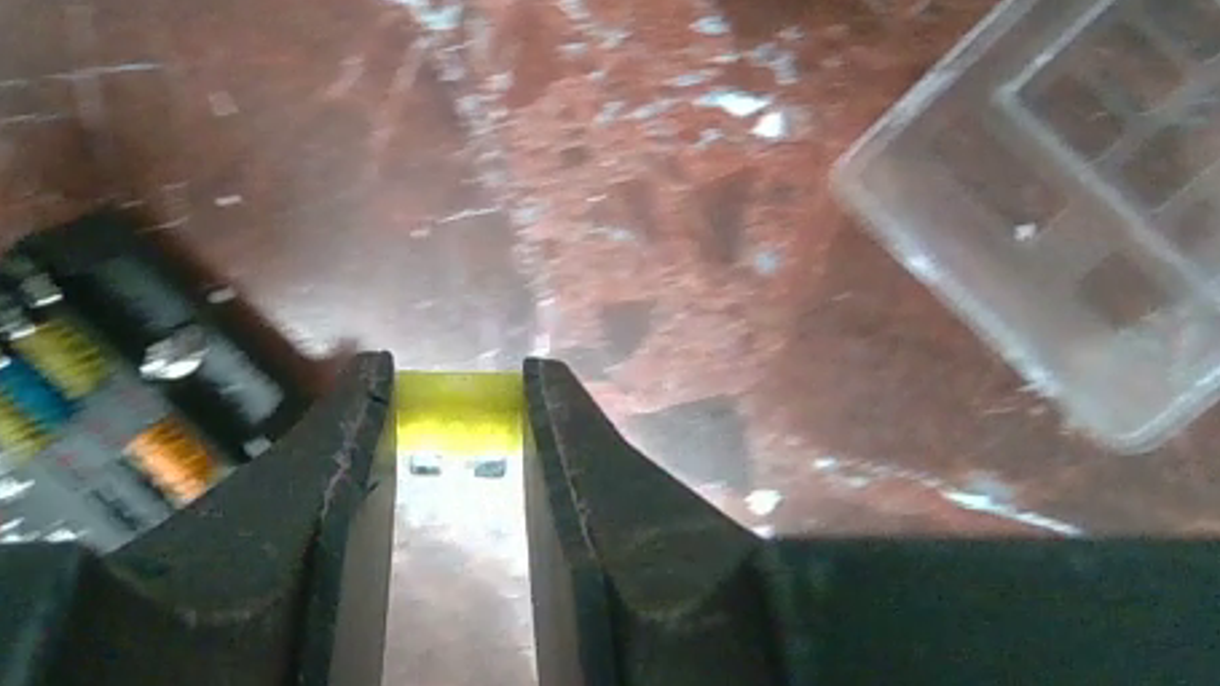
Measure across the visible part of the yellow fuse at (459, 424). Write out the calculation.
True span: about 1.3 cm
Edges: (459, 373), (459, 462)
Apparent span = 462 - 373 = 89 px
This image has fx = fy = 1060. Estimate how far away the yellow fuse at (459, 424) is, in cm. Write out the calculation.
Depth = focal length * true span / apparent span = 1060 * 1.3 / 89 = 15.5 cm
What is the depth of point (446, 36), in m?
0.235
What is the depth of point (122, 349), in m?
0.247
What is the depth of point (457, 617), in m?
0.272
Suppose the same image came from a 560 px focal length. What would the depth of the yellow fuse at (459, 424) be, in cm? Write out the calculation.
Depth = focal length * true span / apparent span = 560 * 1.3 / 89 = 8.2 cm
